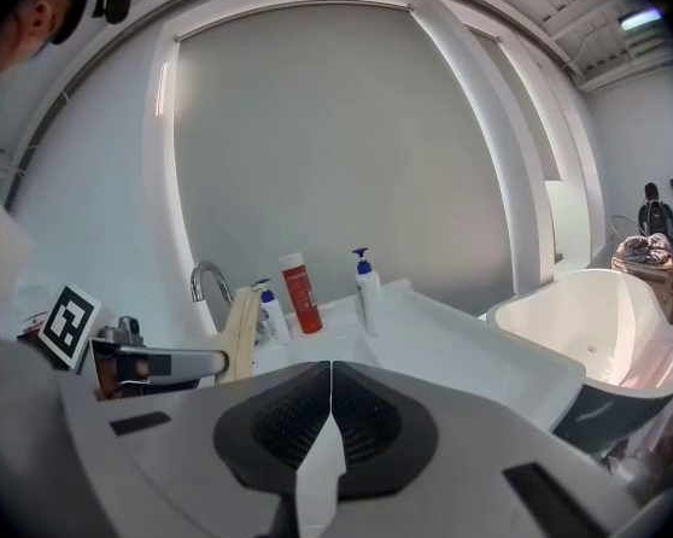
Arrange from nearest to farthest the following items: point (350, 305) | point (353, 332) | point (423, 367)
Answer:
point (423, 367) < point (353, 332) < point (350, 305)

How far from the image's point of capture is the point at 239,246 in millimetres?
628

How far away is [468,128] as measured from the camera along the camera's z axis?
0.653 m

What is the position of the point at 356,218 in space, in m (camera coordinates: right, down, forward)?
(0.074, -0.187, 0.664)

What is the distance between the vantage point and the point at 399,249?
701 millimetres

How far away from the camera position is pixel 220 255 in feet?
2.043

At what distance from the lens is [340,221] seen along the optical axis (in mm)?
658

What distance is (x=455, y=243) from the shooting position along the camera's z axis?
73.1 cm

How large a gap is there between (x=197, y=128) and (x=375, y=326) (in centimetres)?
98.8

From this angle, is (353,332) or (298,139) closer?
(353,332)

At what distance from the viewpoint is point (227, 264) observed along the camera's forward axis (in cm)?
63.2

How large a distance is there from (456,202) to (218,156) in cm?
101.3

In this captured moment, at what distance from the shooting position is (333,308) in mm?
553

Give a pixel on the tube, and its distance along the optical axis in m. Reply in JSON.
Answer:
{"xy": [302, 296], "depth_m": 0.466}

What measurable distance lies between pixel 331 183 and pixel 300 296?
1.398 ft

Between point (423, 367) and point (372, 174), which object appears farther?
point (372, 174)

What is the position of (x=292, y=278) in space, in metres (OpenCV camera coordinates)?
(-0.112, 0.023, 0.456)

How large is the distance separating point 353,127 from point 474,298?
3.172ft
